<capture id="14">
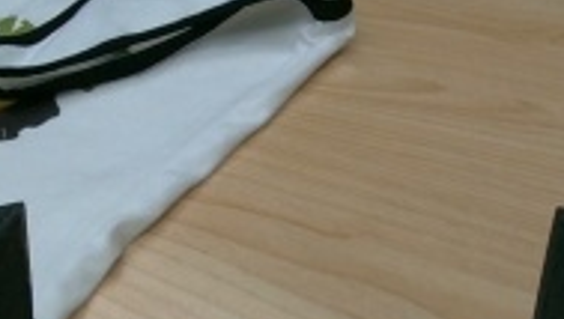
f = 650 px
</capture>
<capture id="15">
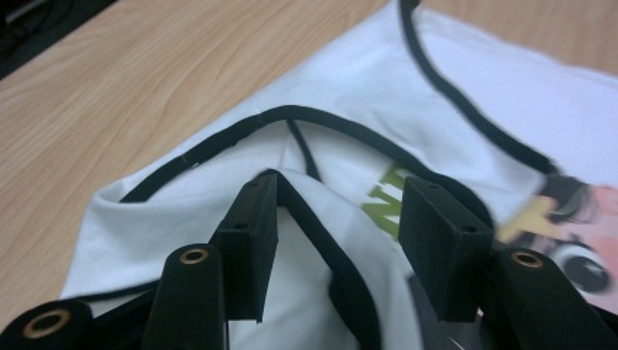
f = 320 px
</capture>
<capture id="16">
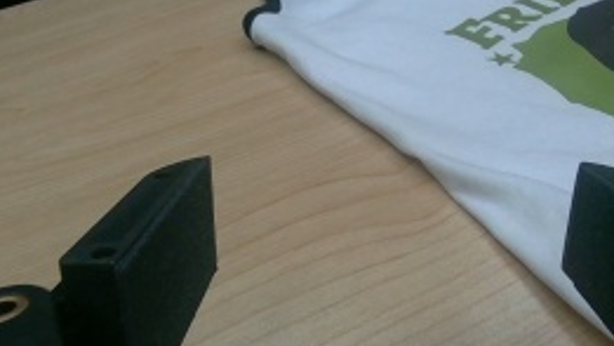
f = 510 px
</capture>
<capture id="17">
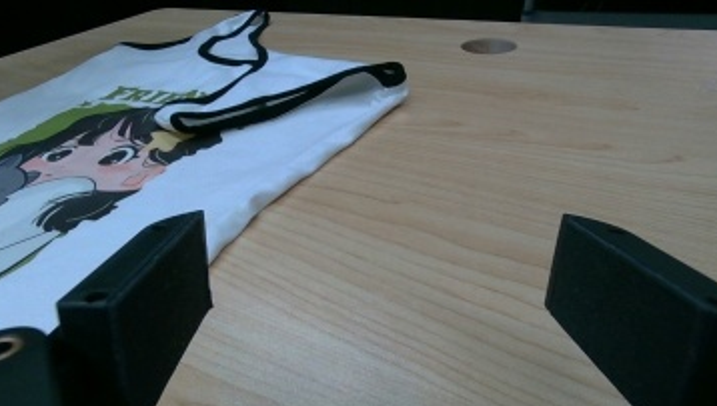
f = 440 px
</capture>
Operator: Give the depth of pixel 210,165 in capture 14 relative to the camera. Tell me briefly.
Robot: The scene depth at pixel 210,165 in capture 14 is 0.230 m.
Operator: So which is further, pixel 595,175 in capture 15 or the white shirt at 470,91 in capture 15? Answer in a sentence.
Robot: Given pixel 595,175 in capture 15 and the white shirt at 470,91 in capture 15, the farther one from the lens is the white shirt at 470,91 in capture 15.
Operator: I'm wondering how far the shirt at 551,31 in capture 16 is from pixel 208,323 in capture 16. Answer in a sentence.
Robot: The vector from pixel 208,323 in capture 16 to the shirt at 551,31 in capture 16 has a length of 0.203 m.
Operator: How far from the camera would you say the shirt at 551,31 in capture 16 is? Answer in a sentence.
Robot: The distance from the camera to the shirt at 551,31 in capture 16 is 0.237 m.
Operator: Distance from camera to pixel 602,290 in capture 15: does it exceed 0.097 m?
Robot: yep
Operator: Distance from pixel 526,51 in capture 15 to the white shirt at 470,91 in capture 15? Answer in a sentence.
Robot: Measured in 3D, the distance from the white shirt at 470,91 in capture 15 to pixel 526,51 in capture 15 is 0.054 m.
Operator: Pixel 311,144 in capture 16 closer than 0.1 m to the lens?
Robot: nope
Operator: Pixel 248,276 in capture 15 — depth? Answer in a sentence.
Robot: The estimated depth of pixel 248,276 in capture 15 from the camera is 0.071 m.
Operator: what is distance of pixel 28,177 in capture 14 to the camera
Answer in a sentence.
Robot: The distance from the camera to pixel 28,177 in capture 14 is 0.228 m.
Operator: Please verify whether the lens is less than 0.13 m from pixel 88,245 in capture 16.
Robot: yep
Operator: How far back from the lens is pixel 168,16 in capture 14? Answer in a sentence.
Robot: From the lens, pixel 168,16 in capture 14 is about 0.297 m away.
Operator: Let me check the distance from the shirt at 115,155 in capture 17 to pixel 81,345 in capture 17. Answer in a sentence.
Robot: The direct distance between the shirt at 115,155 in capture 17 and pixel 81,345 in capture 17 works out to 0.254 m.
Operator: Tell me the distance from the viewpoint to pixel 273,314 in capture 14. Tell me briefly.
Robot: Pixel 273,314 in capture 14 sits 0.181 m from the camera.
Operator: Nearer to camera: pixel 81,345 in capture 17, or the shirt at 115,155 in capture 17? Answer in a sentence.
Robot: Between pixel 81,345 in capture 17 and the shirt at 115,155 in capture 17, the one that comes first in depth is pixel 81,345 in capture 17.
